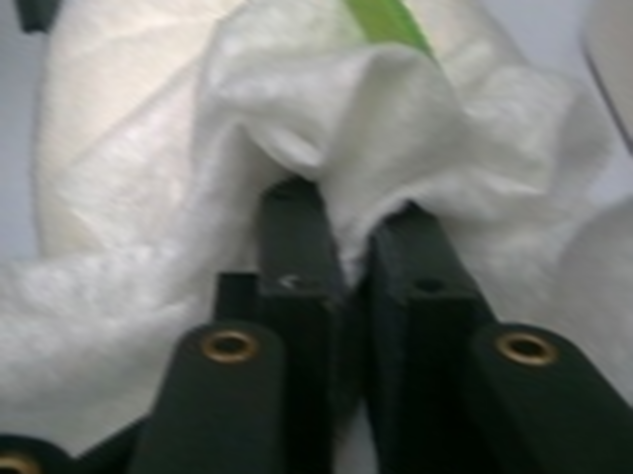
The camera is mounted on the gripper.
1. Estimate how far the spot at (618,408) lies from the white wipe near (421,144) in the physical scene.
4cm
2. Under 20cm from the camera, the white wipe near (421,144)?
yes
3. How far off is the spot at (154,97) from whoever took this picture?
12cm
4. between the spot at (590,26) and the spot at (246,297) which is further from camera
the spot at (590,26)
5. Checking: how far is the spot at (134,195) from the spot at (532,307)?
7cm
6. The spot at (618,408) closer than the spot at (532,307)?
yes
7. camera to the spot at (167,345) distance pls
10cm
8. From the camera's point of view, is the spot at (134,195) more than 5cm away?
yes
